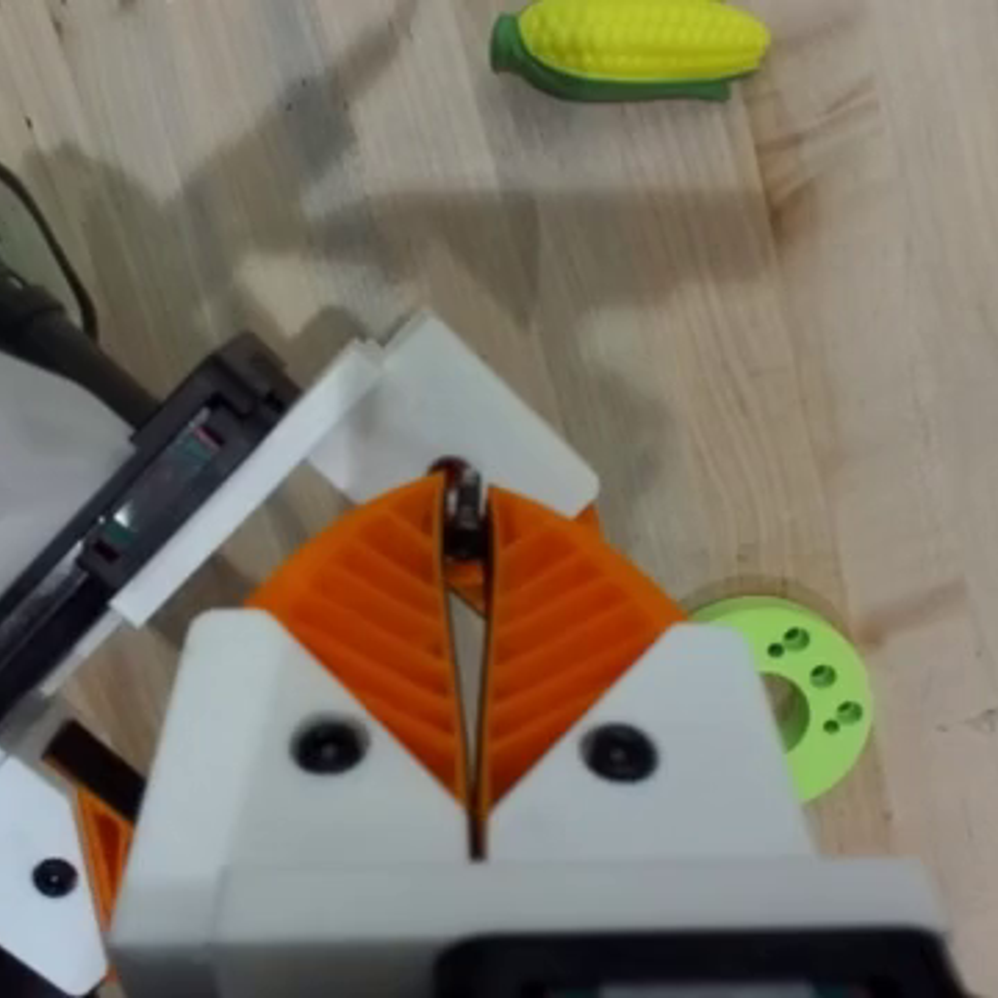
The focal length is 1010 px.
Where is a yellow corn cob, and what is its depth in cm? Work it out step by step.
Pixel: (625, 42)
Endpoints: (492, 51), (766, 51)
Apparent size = 766 - 492 = 274 px
True size ≈ 9.1 cm
Distance from the camera = focal length · true size / apparent size = 1010 · 9.1 / 274 = 33.5 cm
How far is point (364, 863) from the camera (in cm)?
10.4
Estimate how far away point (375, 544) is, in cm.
16.0
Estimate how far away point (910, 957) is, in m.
0.091
